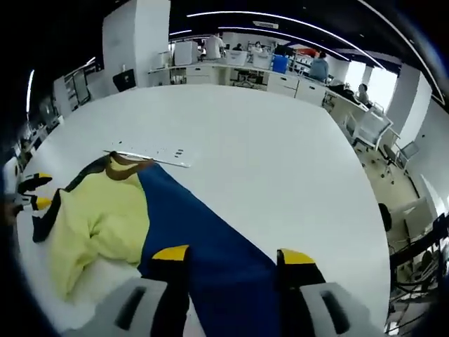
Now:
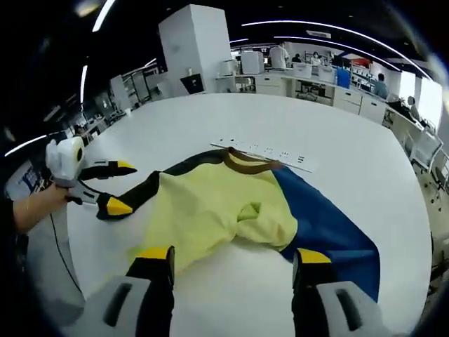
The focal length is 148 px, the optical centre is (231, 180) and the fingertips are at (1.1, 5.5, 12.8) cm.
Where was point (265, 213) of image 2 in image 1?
[106, 225]
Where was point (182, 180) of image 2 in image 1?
[69, 196]
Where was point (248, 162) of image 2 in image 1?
[124, 166]
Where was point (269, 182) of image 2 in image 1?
[135, 187]
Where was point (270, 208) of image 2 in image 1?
[114, 219]
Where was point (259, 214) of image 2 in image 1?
[102, 227]
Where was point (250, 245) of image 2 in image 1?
[113, 261]
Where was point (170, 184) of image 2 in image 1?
[62, 202]
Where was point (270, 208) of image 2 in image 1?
[113, 220]
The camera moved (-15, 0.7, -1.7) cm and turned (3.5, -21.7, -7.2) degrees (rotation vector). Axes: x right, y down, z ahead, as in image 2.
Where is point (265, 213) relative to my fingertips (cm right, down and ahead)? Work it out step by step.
In image 1: (106, 225)
Lens distortion: too large to triangulate
Depth ≈ 19.3 cm
Right of the camera = (x − centre x) × depth ÷ focal length = (265 − 231) × 19.3 ÷ 148 = 4.4 cm
Down from the camera = (y − centre y) × depth ÷ focal length = (213 − 180) × 19.3 ÷ 148 = 4.3 cm
From the fingertips = (right, down, depth) − fingertips = (4.4, 4.3, 19.3) − (1.1, 5.5, 12.8) = (3.3, -1.2, 6.5) cm
Between the fingers? no
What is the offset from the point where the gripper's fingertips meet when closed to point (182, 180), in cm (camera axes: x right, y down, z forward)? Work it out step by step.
In image 1: (69, 196)
Lens distortion: too large to triangulate
Depth ≈ 26.9 cm
Right of the camera ≈ -9.3 cm
Down from the camera ≈ -0.1 cm
From the fingertips = (right, down, depth) − fingertips = (-9.3, -0.1, 26.9) − (1.1, 5.5, 12.8) = (-10.4, -5.6, 14.1) cm
Between the fingers? no
